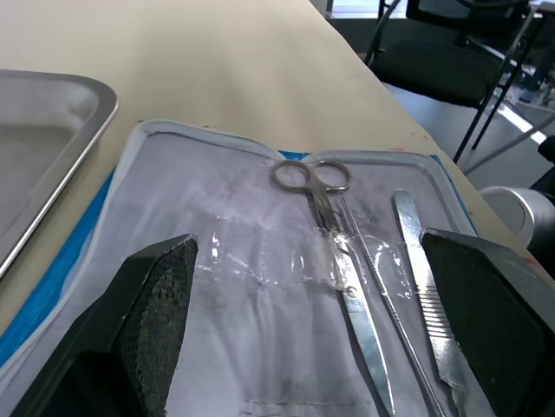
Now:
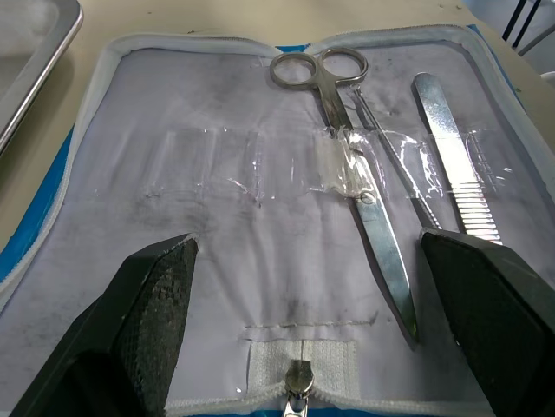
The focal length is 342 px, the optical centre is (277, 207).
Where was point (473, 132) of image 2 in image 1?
hidden
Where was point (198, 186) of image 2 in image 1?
[211, 265]
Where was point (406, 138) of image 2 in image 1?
[383, 243]
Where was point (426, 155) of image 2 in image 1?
[399, 259]
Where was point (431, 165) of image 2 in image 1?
[403, 268]
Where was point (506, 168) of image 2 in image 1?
hidden
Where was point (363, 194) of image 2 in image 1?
[348, 288]
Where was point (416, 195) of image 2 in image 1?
[389, 293]
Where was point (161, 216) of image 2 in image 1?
hidden
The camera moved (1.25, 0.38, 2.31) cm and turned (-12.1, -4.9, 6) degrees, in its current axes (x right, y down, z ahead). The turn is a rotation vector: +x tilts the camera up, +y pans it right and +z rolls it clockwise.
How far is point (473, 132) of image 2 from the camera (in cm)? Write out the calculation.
In image 1: hidden, so can't triangulate
Depth by eye ≈ 12.3 cm
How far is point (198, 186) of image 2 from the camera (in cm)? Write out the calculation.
In image 1: (211, 265)
Lens distortion: small
With the camera's turn undone = (211, 265) rotated by (12.1, 4.9, -6) degrees = (244, 197)
Parallax in x = 244 - 198 = 46 px
Pixels from centre = 244 - 277 = -33 px
Depth = (focal length * move right - pixels from centre * move ahead) / parallax = (342 * 1.25 - (-33) * 2.31) / 46 = (427.5 - (-76.23)) / 46 = 503.73 / 46 = 11.0 cm
